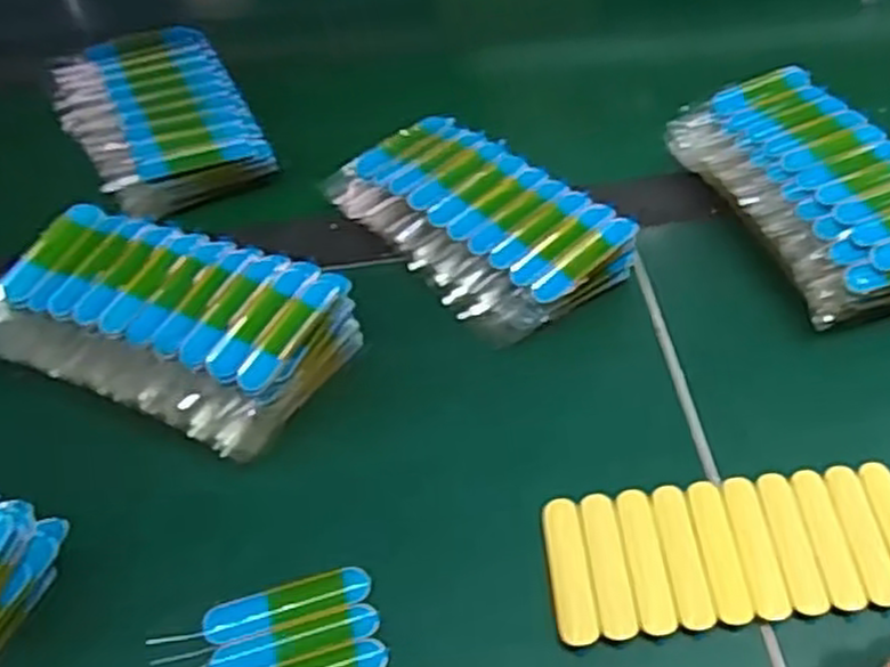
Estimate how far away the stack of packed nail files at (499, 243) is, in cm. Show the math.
Endpoints: (352, 159), (592, 298)
Actual size ≈ 14.5 cm
Size in the image = √((592 − 352)² + (298 − 159)²) = 277 px
Focal length ≈ 850 px
Depth = focal length × actual size / size in the image = 850 × 14.5 / 277 = 44.5 cm
